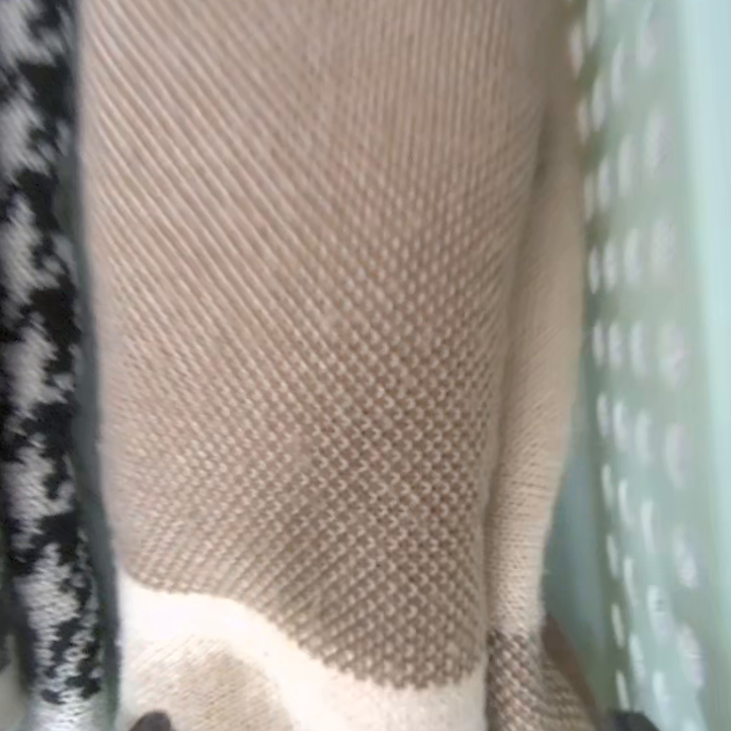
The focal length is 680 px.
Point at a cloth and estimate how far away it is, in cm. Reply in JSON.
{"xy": [325, 16], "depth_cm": 11.6}
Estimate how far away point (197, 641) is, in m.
0.131
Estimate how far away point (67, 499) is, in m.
0.179
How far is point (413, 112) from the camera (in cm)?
11.5
